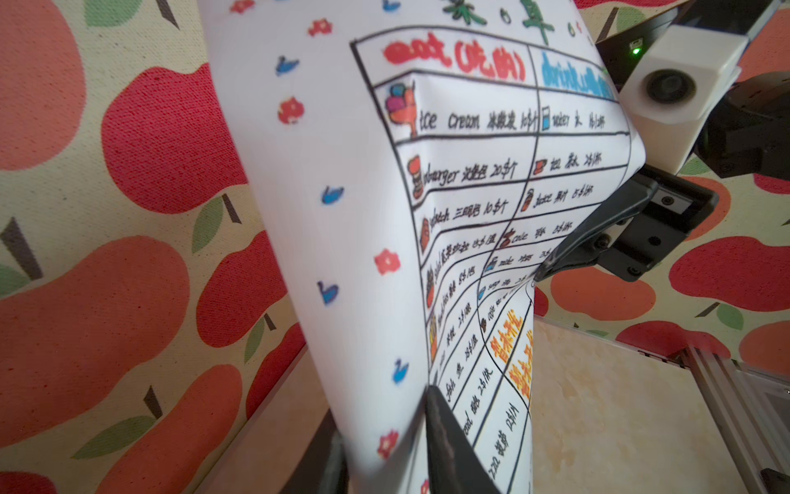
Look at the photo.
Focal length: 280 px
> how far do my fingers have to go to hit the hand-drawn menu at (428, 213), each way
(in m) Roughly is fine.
right 0.01 m, up 0.06 m, forward 0.01 m
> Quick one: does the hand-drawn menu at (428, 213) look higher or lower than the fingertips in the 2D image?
higher
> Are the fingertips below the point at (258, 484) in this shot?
no
